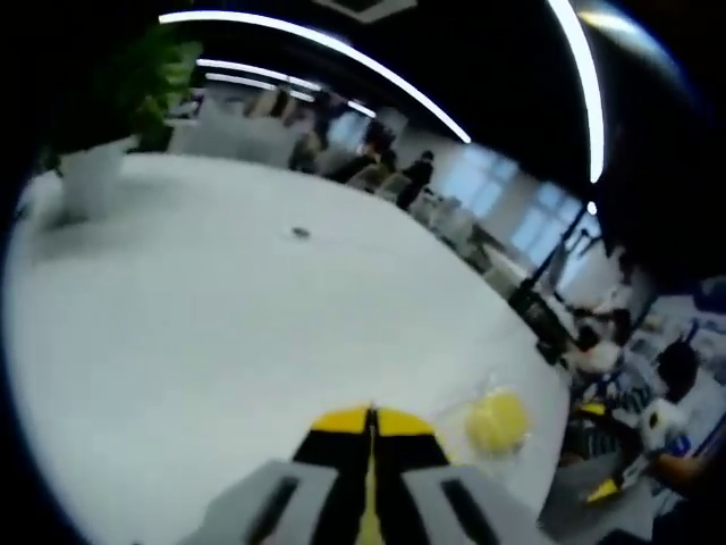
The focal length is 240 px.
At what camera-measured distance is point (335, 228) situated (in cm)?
51.3

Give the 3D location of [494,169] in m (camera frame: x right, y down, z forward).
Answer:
(2.422, -2.548, 3.829)

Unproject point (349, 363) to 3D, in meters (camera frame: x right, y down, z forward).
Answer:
(-0.024, 0.070, 0.243)

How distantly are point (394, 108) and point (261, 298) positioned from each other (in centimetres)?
633.1

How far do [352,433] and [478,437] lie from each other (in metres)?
0.213

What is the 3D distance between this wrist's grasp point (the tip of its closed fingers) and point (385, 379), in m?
0.130

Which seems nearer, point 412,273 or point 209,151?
point 412,273

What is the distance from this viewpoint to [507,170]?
3.631m

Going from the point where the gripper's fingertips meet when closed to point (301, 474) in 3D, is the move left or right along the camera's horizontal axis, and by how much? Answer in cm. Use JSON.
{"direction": "left", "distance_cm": 1.8}

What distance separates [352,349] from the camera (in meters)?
0.261

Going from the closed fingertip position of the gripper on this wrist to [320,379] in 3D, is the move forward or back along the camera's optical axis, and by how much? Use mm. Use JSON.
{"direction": "forward", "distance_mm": 86}

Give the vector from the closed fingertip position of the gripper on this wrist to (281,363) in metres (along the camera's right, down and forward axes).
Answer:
(-0.082, 0.011, 0.078)

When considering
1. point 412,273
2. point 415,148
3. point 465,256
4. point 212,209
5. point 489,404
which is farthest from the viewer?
point 415,148

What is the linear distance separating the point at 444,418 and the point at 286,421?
17.2 centimetres

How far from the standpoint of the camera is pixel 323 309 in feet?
0.952

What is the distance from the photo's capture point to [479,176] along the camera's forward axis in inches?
159.80

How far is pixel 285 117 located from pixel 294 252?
93.56 inches

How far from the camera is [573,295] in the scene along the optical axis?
9.670 ft

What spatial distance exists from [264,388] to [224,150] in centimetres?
95.6

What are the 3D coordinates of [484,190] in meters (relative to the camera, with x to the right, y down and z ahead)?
(2.222, -2.121, 4.021)

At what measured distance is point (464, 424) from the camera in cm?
24.1

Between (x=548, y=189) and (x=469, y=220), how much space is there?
1.787 m

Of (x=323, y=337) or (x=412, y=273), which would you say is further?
(x=412, y=273)

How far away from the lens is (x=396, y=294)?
0.409 metres

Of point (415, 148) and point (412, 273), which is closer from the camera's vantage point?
point (412, 273)

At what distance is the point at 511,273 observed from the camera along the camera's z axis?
5.926ft

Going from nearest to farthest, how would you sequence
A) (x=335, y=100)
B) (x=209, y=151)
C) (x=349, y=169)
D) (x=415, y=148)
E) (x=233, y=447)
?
(x=233, y=447) < (x=209, y=151) < (x=349, y=169) < (x=335, y=100) < (x=415, y=148)
